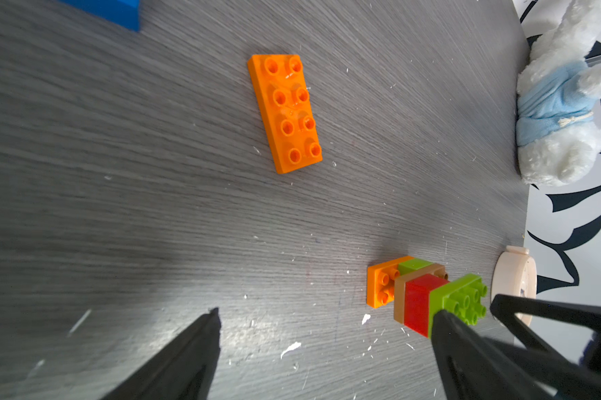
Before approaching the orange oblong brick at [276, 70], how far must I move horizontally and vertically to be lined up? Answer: 2.6 centimeters to the left, then 9.0 centimeters up.
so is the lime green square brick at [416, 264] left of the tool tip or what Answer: No.
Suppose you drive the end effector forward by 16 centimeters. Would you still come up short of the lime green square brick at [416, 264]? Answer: No.
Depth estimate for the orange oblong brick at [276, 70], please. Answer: 13.1 centimeters.
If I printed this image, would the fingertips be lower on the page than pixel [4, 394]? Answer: No.
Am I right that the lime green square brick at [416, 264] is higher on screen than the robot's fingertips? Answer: Yes.
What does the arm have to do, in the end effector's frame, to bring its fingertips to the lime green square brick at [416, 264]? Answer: 8.7 centimeters to the right, then 5.9 centimeters down, then 10.1 centimeters forward.
